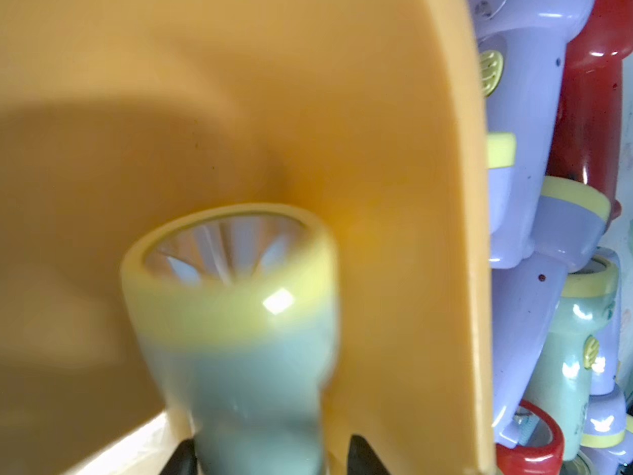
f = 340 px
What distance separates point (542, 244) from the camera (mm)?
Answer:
Approximately 172 mm.
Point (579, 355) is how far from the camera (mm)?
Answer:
Maybe 208 mm.
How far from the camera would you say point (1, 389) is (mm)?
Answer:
74 mm or so.
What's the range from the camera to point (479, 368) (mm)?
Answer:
71 mm or so.
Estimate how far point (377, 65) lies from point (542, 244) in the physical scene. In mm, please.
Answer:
Straight line: 152 mm.
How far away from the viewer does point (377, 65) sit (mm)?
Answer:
55 mm, roughly.
